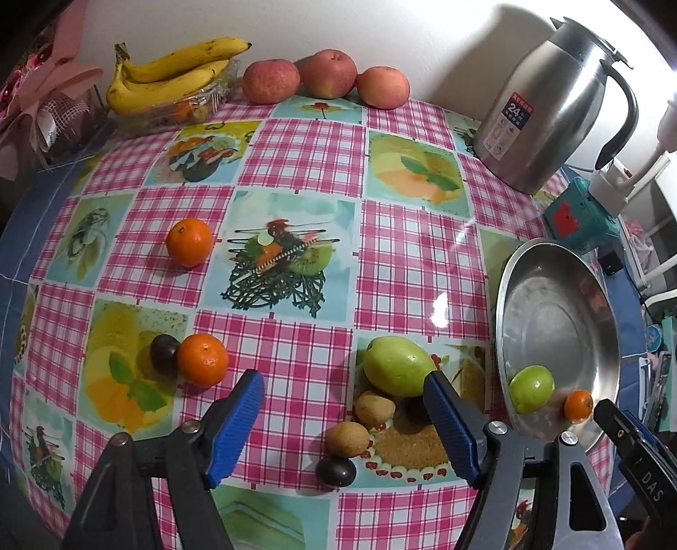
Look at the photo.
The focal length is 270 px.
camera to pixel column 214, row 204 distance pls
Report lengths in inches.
9.1 in
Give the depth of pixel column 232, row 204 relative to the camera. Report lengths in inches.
9.2 in
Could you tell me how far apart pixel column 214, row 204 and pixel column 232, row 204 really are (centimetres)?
1.9 cm
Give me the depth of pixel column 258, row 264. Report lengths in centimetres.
21.1 cm
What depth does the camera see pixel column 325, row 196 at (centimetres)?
24.6 cm
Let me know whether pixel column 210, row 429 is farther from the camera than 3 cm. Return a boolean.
true
